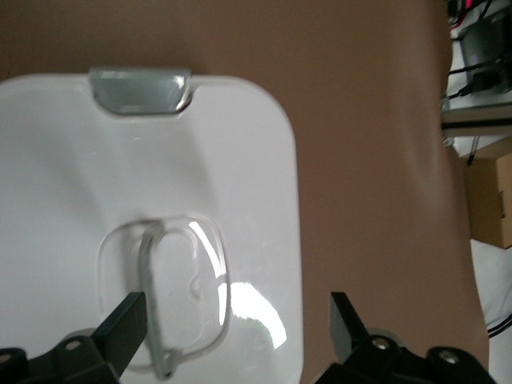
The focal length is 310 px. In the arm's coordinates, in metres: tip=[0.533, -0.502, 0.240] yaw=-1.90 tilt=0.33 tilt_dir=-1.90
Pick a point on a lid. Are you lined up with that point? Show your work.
Lid: at (174, 206)
Going straight down, the gripper lands at: (206, 258)
Offset right in the picture: about -0.025 m
Offset up in the picture: about 0.048 m
Picture right, in the arm's axes = (cos(yaw), sin(yaw)) = (cos(-1.90), sin(-1.90)) = (-0.323, -0.946)
Picture up, in the arm's axes = (-sin(yaw), cos(yaw)) = (0.946, -0.323)
Move = offset right * picture right + offset up * picture up = -0.025 * (-0.323, -0.946) + 0.048 * (0.946, -0.323) = (0.053, 0.008) m
Goal = tip + move = (0.533, -0.502) + (0.053, 0.008) = (0.586, -0.494) m
Distance to move = sqrt(0.053^2 + 0.008^2) = 0.054 m
Lined up (within 0.02 m)? 0.054 >= 0.02, so no
